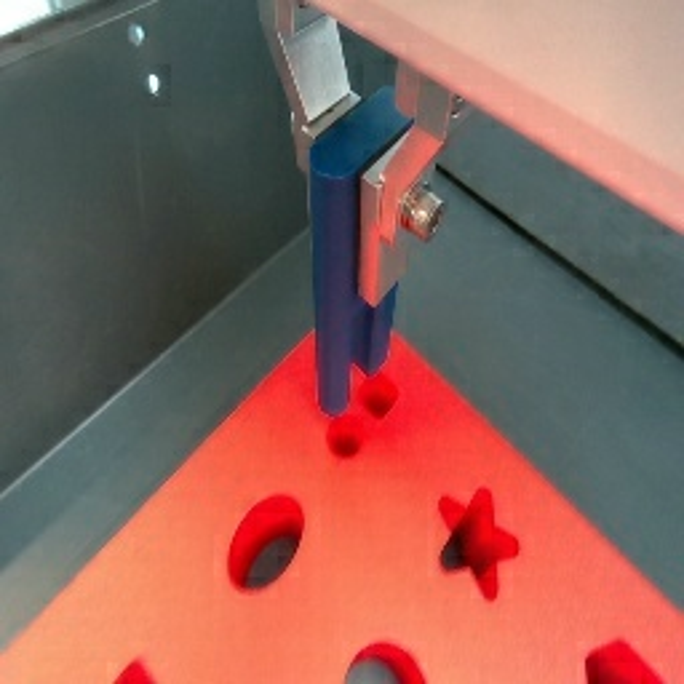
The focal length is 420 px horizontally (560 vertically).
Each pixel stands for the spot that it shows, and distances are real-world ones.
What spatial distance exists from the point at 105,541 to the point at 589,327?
340 millimetres

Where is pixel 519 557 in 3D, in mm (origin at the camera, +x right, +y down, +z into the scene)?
(83, 72, 185)

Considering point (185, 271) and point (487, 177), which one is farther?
point (487, 177)

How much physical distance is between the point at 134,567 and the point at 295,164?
0.748 ft

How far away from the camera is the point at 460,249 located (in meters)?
0.342

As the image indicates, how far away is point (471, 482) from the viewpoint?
7.85 inches

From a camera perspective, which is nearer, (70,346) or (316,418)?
(316,418)

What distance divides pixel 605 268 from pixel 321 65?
290mm

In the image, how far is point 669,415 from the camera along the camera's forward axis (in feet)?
0.915

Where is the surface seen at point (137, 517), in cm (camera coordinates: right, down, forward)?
(-8.8, 5.9, 18.6)

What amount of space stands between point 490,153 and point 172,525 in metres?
0.324

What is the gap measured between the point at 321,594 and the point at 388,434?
65 millimetres

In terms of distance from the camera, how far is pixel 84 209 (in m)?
0.224

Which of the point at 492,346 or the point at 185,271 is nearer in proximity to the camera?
the point at 185,271

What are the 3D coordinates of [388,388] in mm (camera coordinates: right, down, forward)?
(30, 19, 227)

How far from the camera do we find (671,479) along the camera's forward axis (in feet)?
0.847

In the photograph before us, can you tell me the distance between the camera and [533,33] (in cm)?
6.5

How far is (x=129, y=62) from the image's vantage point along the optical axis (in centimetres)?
21.8

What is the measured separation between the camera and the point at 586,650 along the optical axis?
169mm

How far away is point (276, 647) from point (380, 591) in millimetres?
46

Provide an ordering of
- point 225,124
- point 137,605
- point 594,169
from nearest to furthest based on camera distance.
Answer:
point 594,169, point 137,605, point 225,124

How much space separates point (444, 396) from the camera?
221mm

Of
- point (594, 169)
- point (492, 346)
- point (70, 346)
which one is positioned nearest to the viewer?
point (594, 169)
